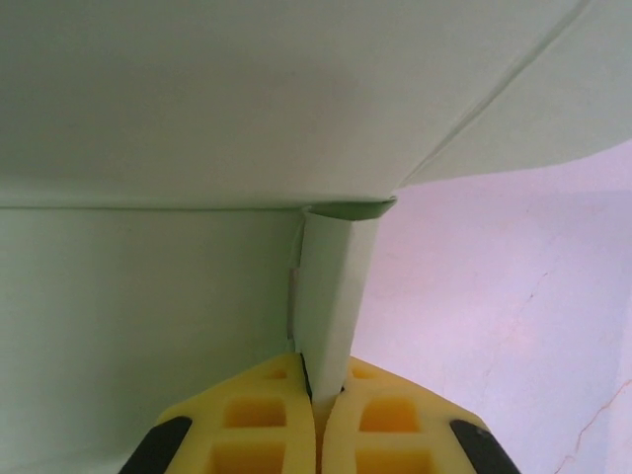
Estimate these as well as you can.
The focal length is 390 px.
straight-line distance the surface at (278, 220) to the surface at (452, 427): 6.4 cm.
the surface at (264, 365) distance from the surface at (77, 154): 6.1 cm.
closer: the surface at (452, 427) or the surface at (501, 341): The surface at (452, 427).
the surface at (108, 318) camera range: 9.2 cm.
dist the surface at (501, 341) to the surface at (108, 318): 14.2 cm.
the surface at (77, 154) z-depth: 8.3 cm.
